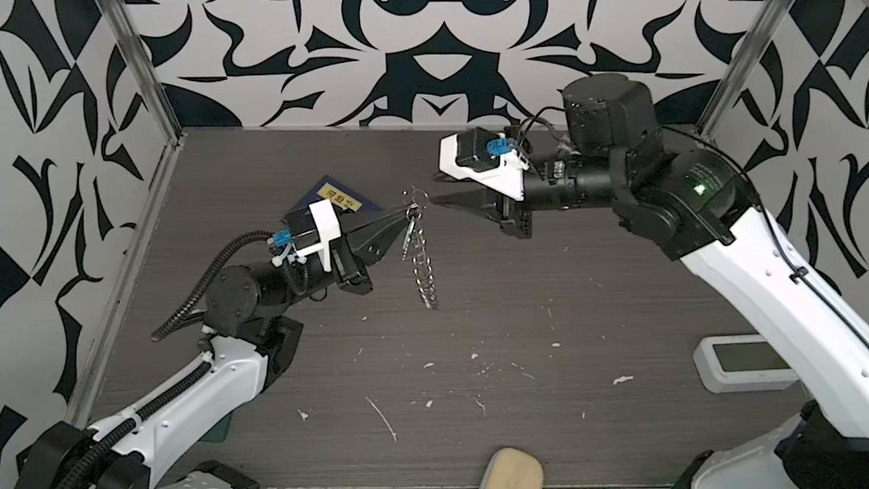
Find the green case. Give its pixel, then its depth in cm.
(217, 434), 82.6 cm
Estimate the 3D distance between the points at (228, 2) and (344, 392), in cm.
71.2
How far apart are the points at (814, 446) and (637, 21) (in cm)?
81.7
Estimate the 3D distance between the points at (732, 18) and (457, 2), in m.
0.522
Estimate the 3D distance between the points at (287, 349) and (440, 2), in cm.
69.4
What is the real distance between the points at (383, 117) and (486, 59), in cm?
26.1
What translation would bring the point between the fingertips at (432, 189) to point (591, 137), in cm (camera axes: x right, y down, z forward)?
13.1, -4.5, -12.4
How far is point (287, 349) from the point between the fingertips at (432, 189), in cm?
24.0
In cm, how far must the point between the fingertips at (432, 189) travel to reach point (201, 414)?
30.9
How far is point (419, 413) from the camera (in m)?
0.856
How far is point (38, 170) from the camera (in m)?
0.846
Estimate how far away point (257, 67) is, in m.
1.142
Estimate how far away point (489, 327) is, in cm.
94.6
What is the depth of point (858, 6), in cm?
83.1
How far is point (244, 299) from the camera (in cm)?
54.4
